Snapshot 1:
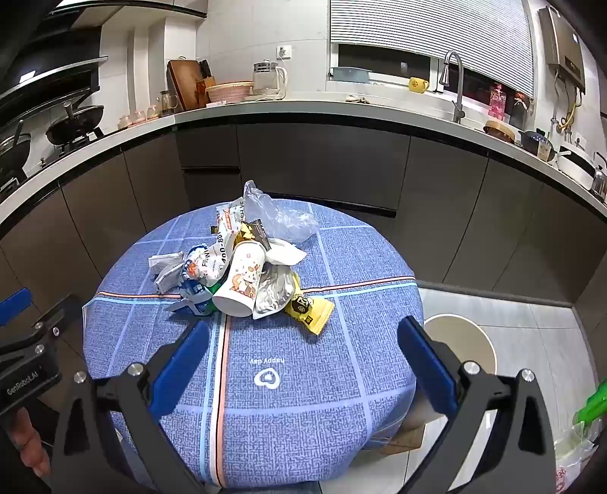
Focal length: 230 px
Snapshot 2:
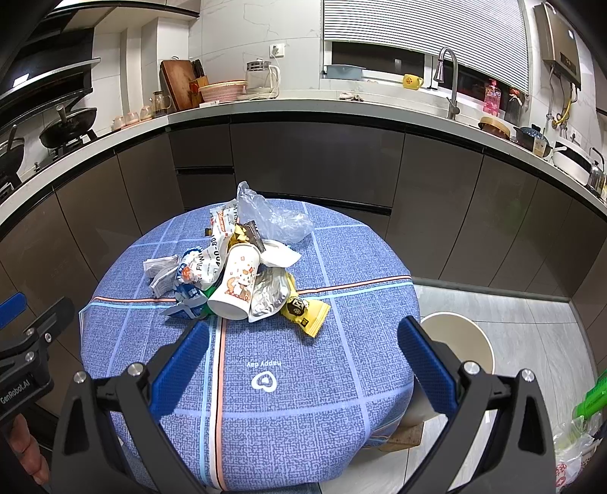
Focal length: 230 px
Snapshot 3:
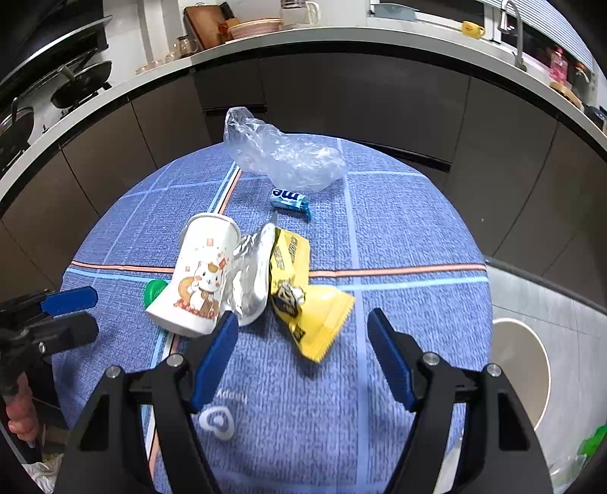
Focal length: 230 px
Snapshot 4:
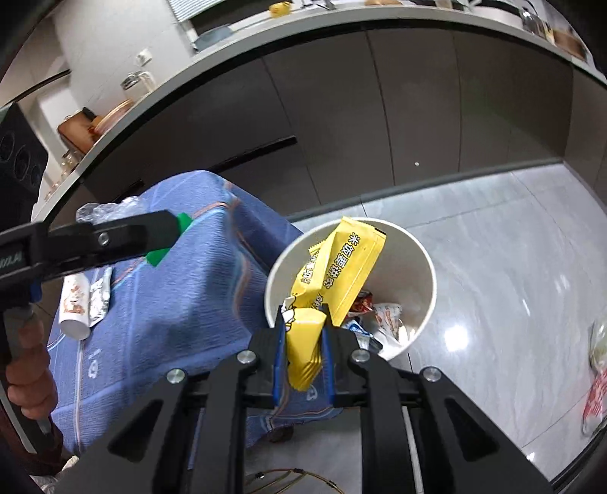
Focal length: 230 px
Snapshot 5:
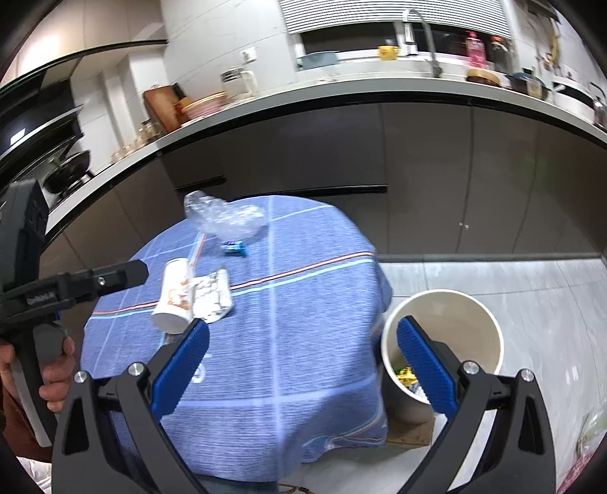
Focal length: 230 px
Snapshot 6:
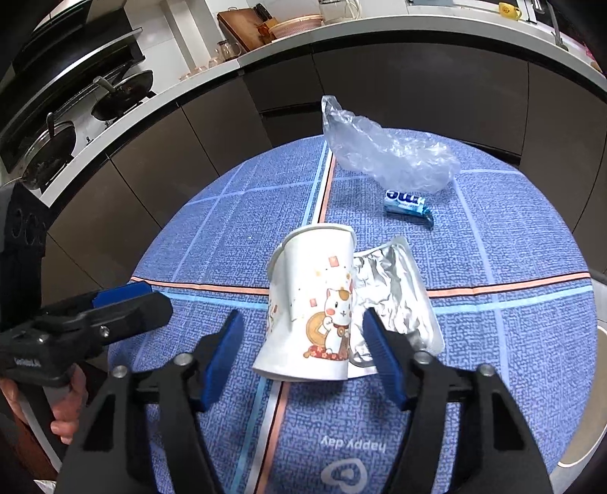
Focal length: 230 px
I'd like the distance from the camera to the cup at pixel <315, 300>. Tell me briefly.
Roughly 11.0 cm.
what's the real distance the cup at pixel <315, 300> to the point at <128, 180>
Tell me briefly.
Straight line: 76.2 cm.
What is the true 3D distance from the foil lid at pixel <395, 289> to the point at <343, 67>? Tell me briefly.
Just about 74.0 cm.
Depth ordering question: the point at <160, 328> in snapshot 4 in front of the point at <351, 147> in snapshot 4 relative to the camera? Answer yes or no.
Yes
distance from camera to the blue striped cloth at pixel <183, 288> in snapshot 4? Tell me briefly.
Close to 18.5 cm.
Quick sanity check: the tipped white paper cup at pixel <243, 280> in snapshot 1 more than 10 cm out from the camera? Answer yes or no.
Yes
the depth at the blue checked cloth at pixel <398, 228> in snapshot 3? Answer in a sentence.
It's 22.2 cm away.
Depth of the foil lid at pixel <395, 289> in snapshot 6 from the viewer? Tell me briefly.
Looks like 14.8 cm.
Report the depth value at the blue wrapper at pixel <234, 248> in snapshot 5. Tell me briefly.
Maybe 36.8 cm.
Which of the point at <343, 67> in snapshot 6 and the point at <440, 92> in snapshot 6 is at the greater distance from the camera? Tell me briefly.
The point at <343, 67> in snapshot 6, I'd say.
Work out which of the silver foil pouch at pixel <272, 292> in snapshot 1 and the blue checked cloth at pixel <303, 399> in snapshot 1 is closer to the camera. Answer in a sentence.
That would be the blue checked cloth.
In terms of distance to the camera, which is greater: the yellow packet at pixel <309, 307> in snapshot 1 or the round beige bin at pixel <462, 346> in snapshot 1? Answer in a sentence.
That's the round beige bin.
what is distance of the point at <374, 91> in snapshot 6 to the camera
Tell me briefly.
Maybe 58.3 cm.
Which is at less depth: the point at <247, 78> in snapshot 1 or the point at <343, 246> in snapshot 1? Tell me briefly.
Closer: the point at <343, 246> in snapshot 1
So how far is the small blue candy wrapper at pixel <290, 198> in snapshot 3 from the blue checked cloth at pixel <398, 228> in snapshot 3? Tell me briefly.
About 11.6 cm.
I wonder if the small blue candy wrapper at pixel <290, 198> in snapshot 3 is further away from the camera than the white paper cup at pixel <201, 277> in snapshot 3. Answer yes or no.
Yes
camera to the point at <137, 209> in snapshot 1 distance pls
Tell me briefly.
Approximately 79.6 cm.
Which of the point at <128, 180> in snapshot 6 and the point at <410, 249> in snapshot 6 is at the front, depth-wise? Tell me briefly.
Going with the point at <410, 249> in snapshot 6.
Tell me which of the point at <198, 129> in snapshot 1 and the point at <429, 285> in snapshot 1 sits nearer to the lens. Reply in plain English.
The point at <198, 129> in snapshot 1, by the look of it.
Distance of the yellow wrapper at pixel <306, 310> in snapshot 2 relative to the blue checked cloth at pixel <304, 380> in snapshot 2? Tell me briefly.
About 8.0 cm, straight-line.
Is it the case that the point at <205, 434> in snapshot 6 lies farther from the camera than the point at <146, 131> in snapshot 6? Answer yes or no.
No
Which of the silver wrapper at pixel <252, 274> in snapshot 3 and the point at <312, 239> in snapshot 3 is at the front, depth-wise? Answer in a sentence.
The nearer one is the silver wrapper at pixel <252, 274> in snapshot 3.
